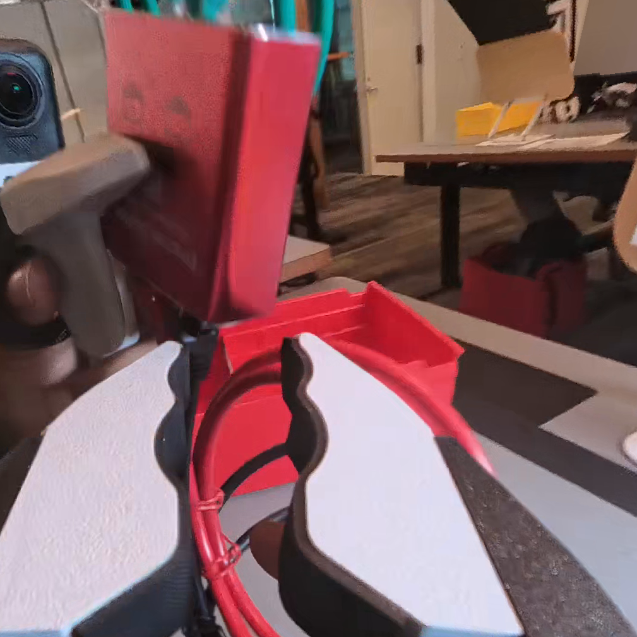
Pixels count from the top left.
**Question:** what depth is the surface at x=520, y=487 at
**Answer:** 43.4 cm.

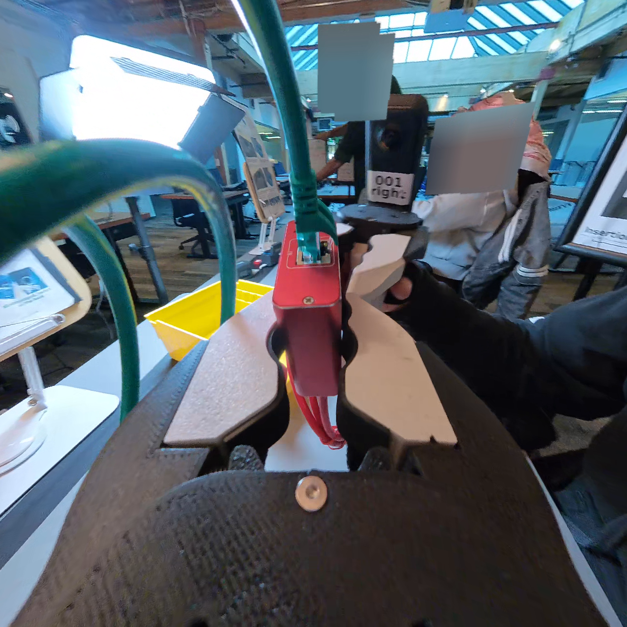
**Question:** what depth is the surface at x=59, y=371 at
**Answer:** 157.2 cm.

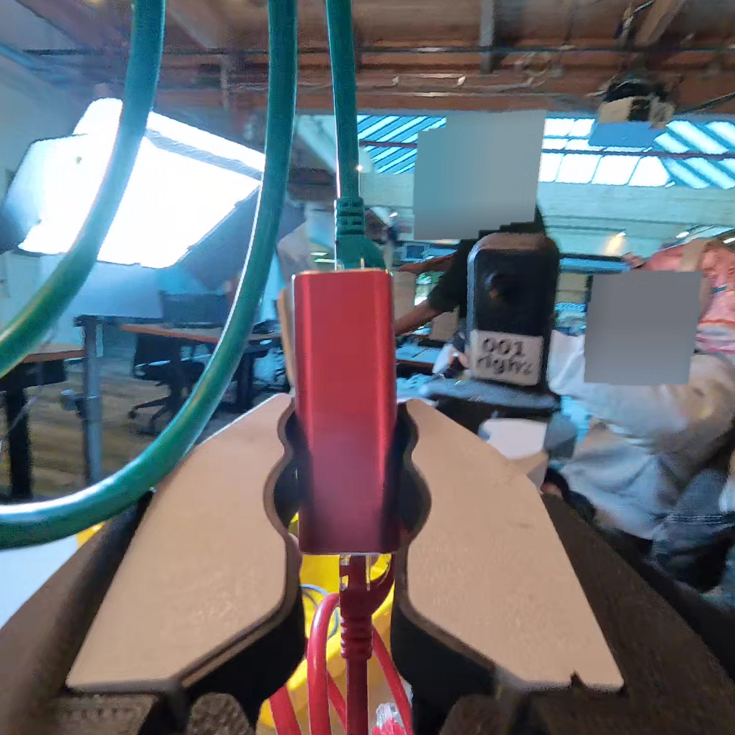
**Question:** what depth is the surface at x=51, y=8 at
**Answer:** 475.4 cm.

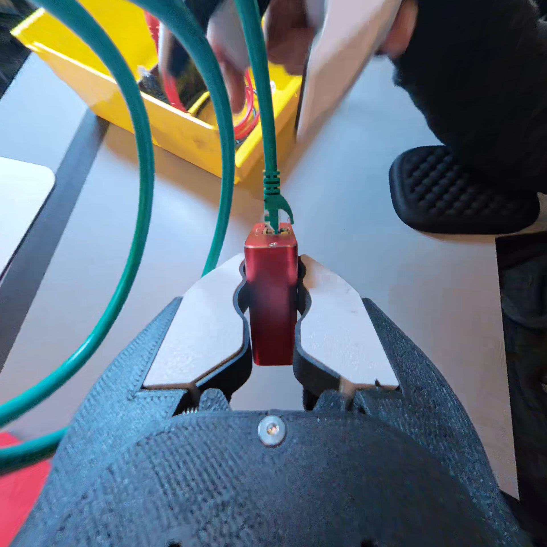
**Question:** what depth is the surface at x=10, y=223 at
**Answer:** 30.5 cm.

